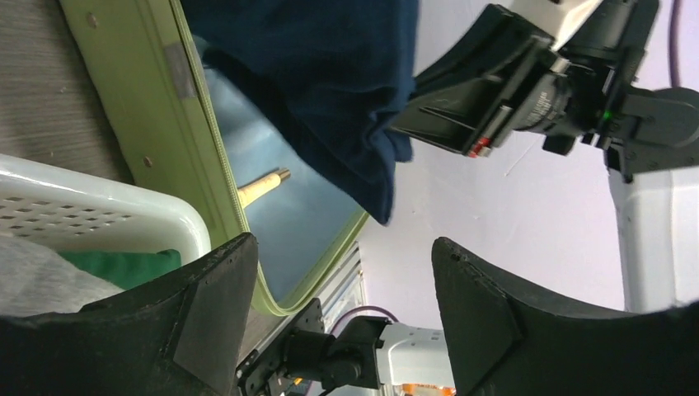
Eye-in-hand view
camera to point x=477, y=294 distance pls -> Approx. 9.5 centimeters.
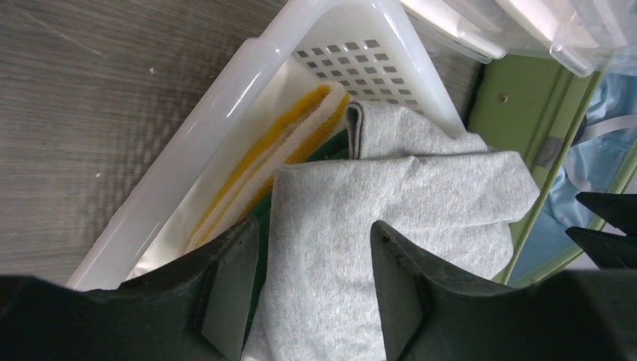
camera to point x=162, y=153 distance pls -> Approx. 12.0 centimeters.
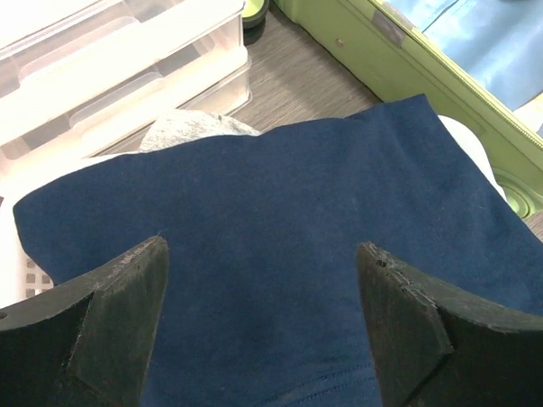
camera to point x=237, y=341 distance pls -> Approx. 20.8 centimeters.
